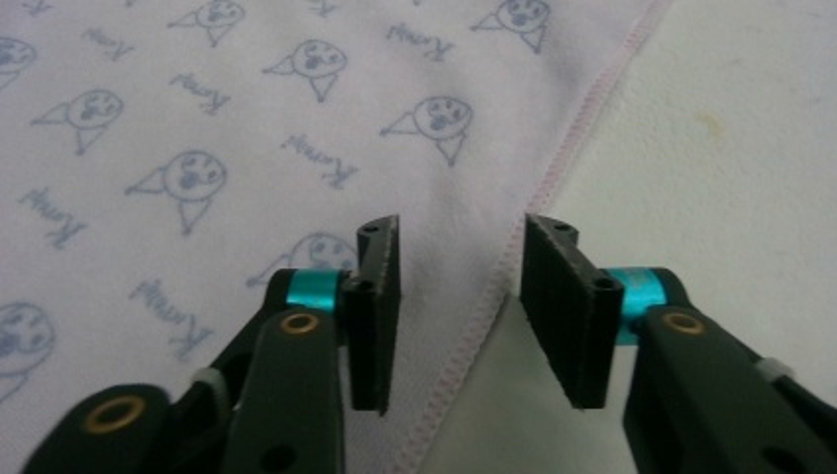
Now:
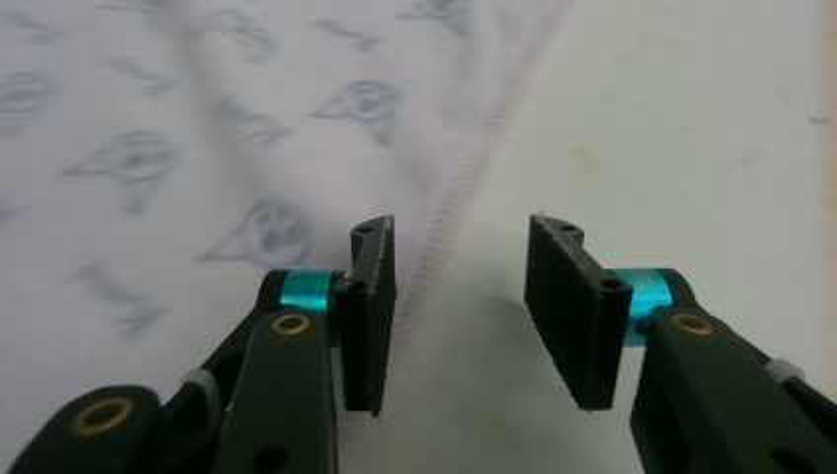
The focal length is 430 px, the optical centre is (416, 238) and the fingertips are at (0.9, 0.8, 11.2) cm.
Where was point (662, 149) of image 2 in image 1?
[795, 117]
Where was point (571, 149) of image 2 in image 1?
[696, 114]
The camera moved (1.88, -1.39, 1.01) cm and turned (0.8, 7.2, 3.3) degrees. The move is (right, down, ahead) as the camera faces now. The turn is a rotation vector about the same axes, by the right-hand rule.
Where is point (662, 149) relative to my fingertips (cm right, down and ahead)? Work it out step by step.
Match in image 1: (795, 117)
Lens distortion: small
Corrected for the turn = (795, 117) rotated by (-0.8, -7.2, -3.3) degrees = (701, 116)
Shift in x = 701 − 662 = 39 px
Pixels from centre = 701 − 416 = 285 px
Depth = (focal length × move right − pixels from centre × move ahead) / shift = (430 × 1.88 − 285 × 1.01) / 39 = (808.4 − 287.85) / 39 = 520.55 / 39 = 13.3 cm
Right of the camera = (x − centre x) × depth / focal length = (662 − 416) × 13.3 / 430 = 7.6 cm
Down from the camera = (y − centre y) × depth / focal length = (149 − 238) × 13.3 / 430 = -2.8 cm
From the fingertips = (right, down, depth) − fingertips = (7.6, -2.8, 13.3) − (0.9, 0.8, 11.2) = (6.7, -3.6, 2.1) cm
Between the fingers? no
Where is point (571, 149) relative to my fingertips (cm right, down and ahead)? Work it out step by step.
Match in image 1: (696, 114)
Lens distortion: small
Corrected for the turn = (696, 114) rotated by (-0.8, -7.2, -3.3) degrees = (617, 115)
Shift in x = 617 − 571 = 46 px
Pixels from centre = 617 − 416 = 201 px
Depth = (focal length × move right − pixels from centre × move ahead) / shift = (430 × 1.88 − 201 × 1.01) / 46 = (808.4 − 203.01) / 46 = 605.39 / 46 = 13.2 cm
Right of the camera = (x − centre x) × depth / focal length = (571 − 416) × 13.2 / 430 = 4.8 cm
Down from the camera = (y − centre y) × depth / focal length = (149 − 238) × 13.2 / 430 = -2.7 cm
From the fingertips = (right, down, depth) − fingertips = (4.8, -2.7, 13.2) − (0.9, 0.8, 11.2) = (3.9, -3.5, 2.0) cm
Between the fingers? no
